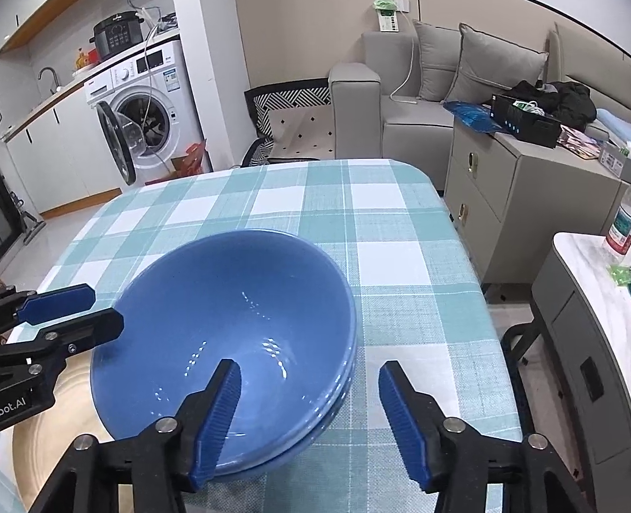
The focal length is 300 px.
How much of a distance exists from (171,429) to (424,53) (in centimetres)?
166.6

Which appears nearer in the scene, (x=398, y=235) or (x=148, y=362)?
(x=148, y=362)

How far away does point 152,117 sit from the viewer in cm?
122.4

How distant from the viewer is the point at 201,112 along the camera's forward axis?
1.259 metres

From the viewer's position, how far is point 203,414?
2.96 inches

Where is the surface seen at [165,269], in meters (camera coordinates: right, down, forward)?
(-0.112, 0.007, 0.205)

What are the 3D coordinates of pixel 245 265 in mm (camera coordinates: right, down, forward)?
(-51, 6, 216)

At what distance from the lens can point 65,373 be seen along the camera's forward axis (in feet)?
0.668

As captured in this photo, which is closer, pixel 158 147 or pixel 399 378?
pixel 399 378

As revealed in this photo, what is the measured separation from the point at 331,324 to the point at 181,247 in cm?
12.9

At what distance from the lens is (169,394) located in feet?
0.561

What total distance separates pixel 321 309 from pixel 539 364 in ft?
2.591

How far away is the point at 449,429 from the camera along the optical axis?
6.8 centimetres

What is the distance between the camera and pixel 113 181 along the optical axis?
5.147ft

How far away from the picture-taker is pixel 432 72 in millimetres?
1222

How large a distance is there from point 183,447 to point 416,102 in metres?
1.525

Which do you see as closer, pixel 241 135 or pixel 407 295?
pixel 407 295

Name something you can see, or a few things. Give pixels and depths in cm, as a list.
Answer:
- blue bowls (227, 331): 21.5 cm
